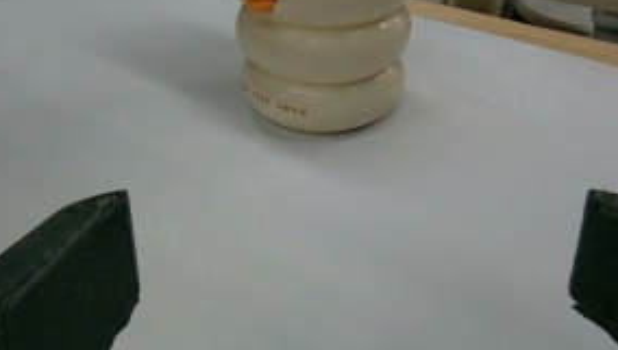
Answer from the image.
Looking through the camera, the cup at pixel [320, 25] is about two hundred thirty-nine millimetres away.
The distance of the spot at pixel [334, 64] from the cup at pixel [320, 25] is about twenty-two millimetres.
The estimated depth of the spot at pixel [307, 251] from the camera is two hundred thirteen millimetres.
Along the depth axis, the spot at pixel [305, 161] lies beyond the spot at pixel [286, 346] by eighty-seven millimetres.
